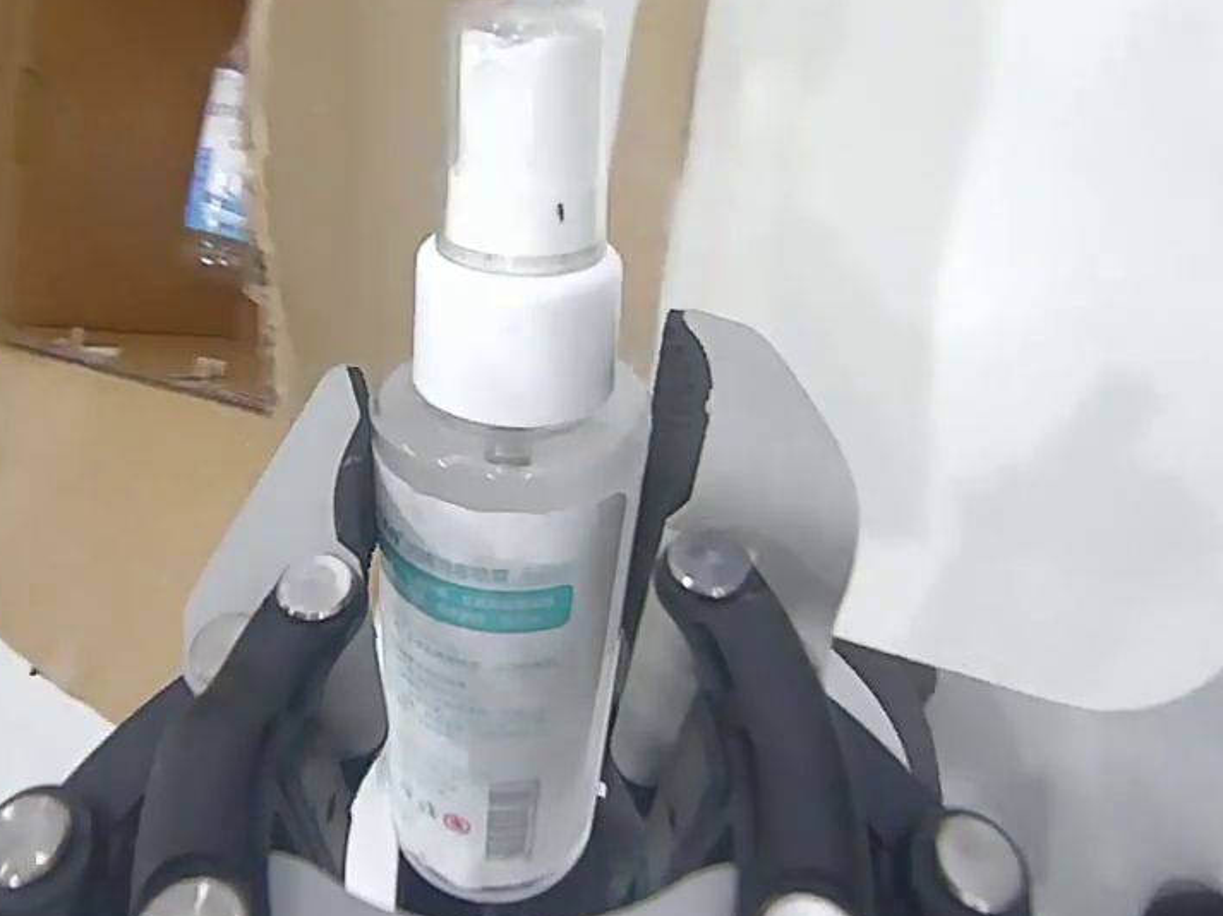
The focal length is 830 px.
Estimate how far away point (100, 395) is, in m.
0.355
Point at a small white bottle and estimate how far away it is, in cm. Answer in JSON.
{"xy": [517, 421], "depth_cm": 10.0}
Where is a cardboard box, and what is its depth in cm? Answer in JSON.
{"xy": [21, 114], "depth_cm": 41.6}
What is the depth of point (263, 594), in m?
0.089
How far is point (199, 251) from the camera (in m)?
0.486
